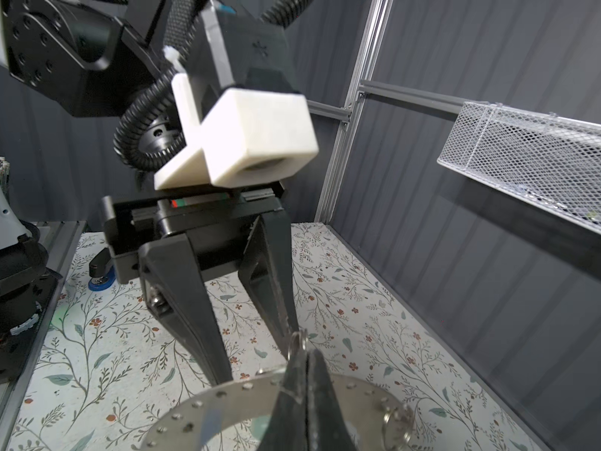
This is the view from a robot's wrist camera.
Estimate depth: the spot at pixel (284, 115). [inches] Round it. 3
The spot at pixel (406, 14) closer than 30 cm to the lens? no
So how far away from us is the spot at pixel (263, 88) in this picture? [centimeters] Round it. 8
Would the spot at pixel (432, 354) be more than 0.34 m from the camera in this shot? yes
